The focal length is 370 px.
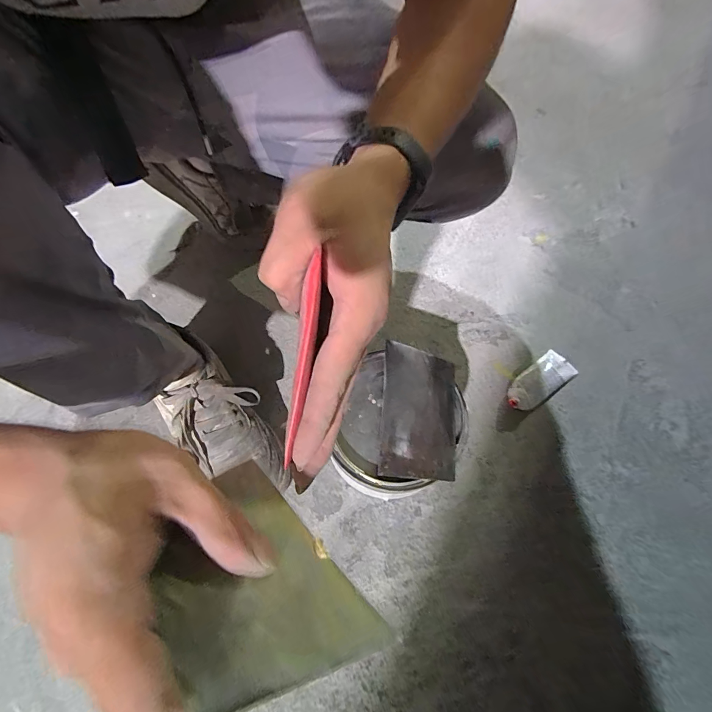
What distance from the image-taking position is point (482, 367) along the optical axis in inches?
20.65

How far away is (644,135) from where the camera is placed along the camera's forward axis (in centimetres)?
69.7

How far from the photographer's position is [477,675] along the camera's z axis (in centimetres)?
36.8

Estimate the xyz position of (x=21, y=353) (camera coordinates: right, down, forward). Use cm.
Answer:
(-18.8, 0.0, 19.8)

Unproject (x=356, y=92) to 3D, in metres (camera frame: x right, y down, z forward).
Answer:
(-0.001, -0.230, 0.344)

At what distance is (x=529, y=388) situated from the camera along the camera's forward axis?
0.50 meters

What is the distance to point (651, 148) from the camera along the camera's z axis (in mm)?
682

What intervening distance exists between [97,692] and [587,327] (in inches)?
24.58

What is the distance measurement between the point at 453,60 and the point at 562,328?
1.321ft

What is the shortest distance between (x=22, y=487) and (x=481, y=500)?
0.45 meters

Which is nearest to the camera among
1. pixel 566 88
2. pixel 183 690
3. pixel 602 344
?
pixel 183 690

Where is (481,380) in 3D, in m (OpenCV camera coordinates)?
(0.170, 0.036, 0.518)

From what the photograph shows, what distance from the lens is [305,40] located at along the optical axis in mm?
321

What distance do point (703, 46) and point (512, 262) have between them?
0.60 meters

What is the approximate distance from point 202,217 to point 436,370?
1.447 ft

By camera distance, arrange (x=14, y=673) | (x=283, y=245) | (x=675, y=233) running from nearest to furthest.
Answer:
1. (x=283, y=245)
2. (x=14, y=673)
3. (x=675, y=233)

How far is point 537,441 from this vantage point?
48.4 cm

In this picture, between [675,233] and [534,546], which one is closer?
[534,546]

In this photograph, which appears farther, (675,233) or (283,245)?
(675,233)

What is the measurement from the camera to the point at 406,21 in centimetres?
28.8

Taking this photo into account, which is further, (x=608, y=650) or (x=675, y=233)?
(x=675, y=233)

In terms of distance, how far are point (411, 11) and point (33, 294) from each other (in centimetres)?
31.8

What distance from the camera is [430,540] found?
16.85 inches
